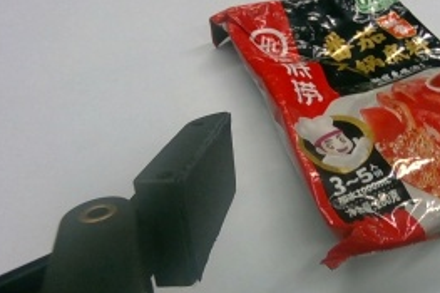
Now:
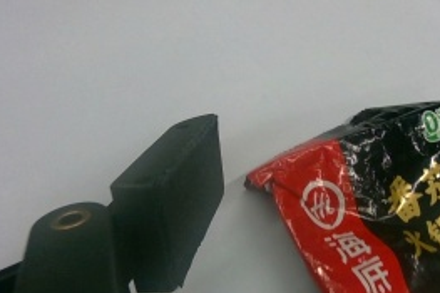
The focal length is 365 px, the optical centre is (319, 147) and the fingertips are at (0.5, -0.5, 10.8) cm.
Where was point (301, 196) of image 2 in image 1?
[250, 34]
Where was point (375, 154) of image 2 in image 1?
[312, 15]
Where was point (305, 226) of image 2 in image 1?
[255, 52]
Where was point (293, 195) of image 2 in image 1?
[243, 31]
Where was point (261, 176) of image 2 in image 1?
[219, 17]
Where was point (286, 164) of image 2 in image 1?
[238, 9]
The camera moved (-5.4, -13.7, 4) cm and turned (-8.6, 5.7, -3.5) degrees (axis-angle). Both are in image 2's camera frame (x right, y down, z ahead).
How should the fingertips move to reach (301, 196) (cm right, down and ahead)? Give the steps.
In image 1: (250, 34)
Lens distortion: small
Corrected for the turn = (250, 34) rotated by (8.6, -5.7, 3.5) degrees = (215, -39)
Disparity in y = -39 - 196 = -235 px
Pixels from centre = -39 - 147 = -186 px
Depth = (focal length × move down - pixels from centre × move ahead) / disparity = (365 × (-13.7) - (-186) × 4) / (-235) = (-5000.5 - (-744)) / (-235) = -4256.5 / (-235) = 18.1 cm
Right of the camera = (x - centre x) × depth / focal length = (301 - 319) × 18.1 / 365 = -0.9 cm
Down from the camera = (y - centre y) × depth / focal length = (196 - 147) × 18.1 / 365 = 2.4 cm
From the fingertips = (right, down, depth) - fingertips = (-0.9, 2.4, 18.1) - (0.5, -0.5, 10.8) = (-1.4, 2.9, 7.3) cm
Between the fingers? no
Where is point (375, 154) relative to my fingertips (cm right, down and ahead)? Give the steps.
In image 1: (312, 15)
Lens distortion: small
Corrected for the turn = (312, 15) rotated by (8.6, -5.7, 3.5) degrees = (284, -53)
Disparity in y = -53 - 154 = -207 px
Pixels from centre = -53 - 147 = -200 px
Depth = (focal length × move down - pixels from centre × move ahead) / disparity = (365 × (-13.7) - (-200) × 4) / (-207) = (-5000.5 - (-800)) / (-207) = -4200.5 / (-207) = 20.3 cm
Right of the camera = (x - centre x) × depth / focal length = (375 - 319) × 20.3 / 365 = 3.1 cm
Down from the camera = (y - centre y) × depth / focal length = (154 - 147) × 20.3 / 365 = 0.4 cm
From the fingertips = (right, down, depth) - fingertips = (3.1, 0.4, 20.3) - (0.5, -0.5, 10.8) = (2.6, 0.9, 9.5) cm
Between the fingers? no
